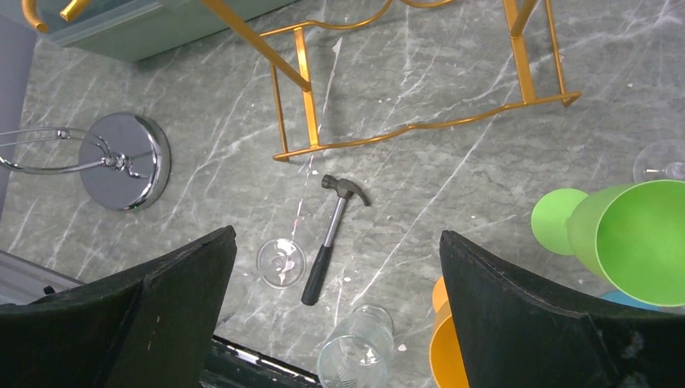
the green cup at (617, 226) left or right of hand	right
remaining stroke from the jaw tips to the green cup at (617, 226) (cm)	9.7
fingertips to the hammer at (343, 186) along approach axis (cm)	20.3
